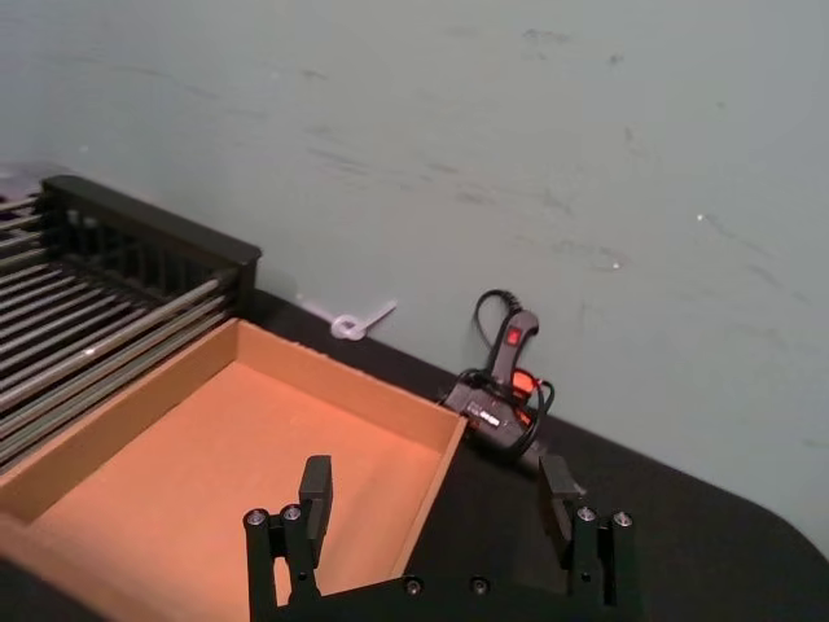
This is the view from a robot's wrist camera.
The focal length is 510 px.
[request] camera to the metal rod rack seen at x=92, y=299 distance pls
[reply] 43.9 cm
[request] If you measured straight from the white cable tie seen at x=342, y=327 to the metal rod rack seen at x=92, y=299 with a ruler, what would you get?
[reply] 21.7 cm
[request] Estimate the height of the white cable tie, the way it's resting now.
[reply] 3.7 cm
